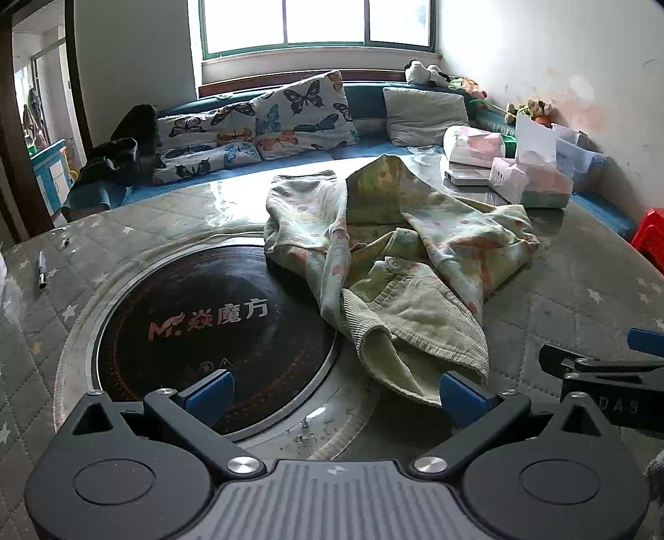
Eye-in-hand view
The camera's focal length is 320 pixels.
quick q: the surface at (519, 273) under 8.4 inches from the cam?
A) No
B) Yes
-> A
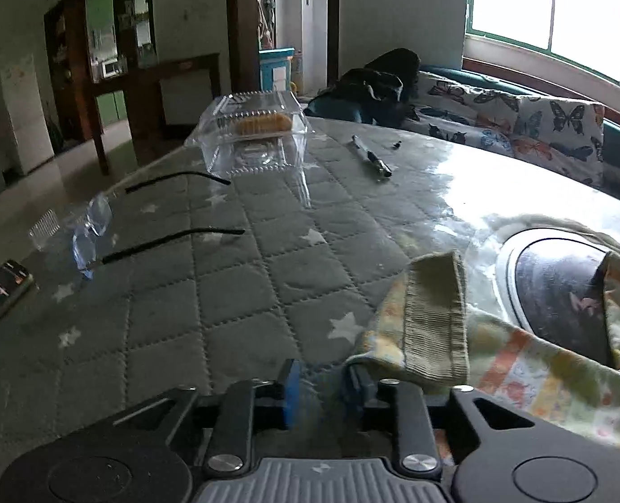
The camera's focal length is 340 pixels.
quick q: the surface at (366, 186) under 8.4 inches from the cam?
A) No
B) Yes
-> A
